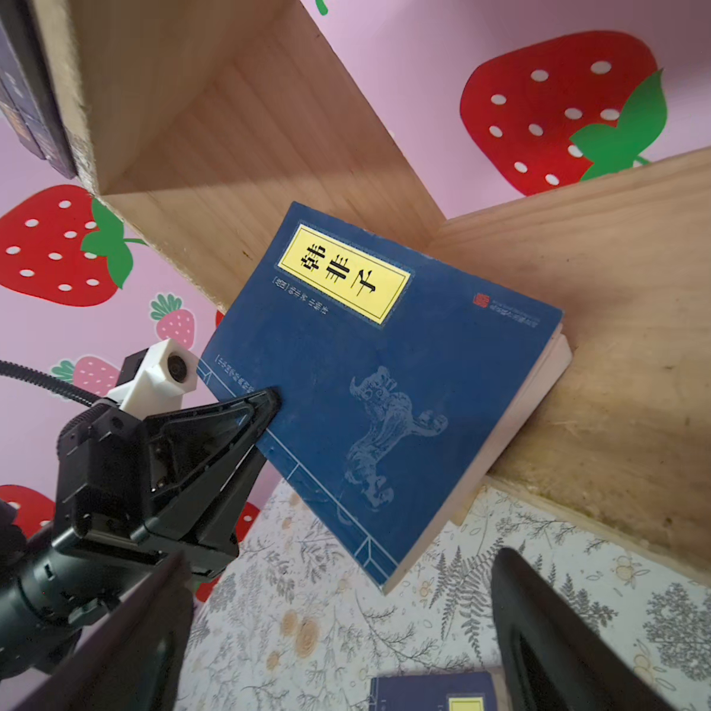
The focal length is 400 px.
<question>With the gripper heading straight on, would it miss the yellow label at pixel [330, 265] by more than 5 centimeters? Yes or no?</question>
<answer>No</answer>
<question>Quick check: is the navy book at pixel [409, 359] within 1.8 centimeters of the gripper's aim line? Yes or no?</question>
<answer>No</answer>
